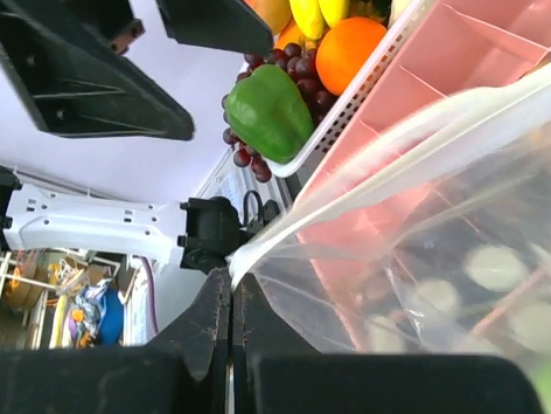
<question>Say the depth of the surface at 113,309. Use metres.</question>
<answer>3.243</answer>
<question>What depth does the camera see the surface at 89,176 at (metres)?</question>
<answer>0.818</answer>
<question>distance from the surface at 55,28 to the surface at 113,309 (metres)?</question>
<answer>3.347</answer>
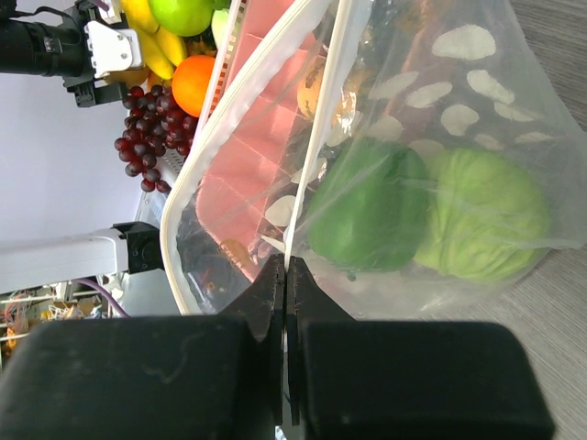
<question>Say the depth of the surface at 174,91. Use metres.</question>
<answer>0.449</answer>
<question>What depth does the camera see the surface at 493,120 at (metres)?</question>
<answer>0.272</answer>
<question>distance from the surface at 216,90 to the surface at 174,91 (metres)?</question>
<answer>0.063</answer>
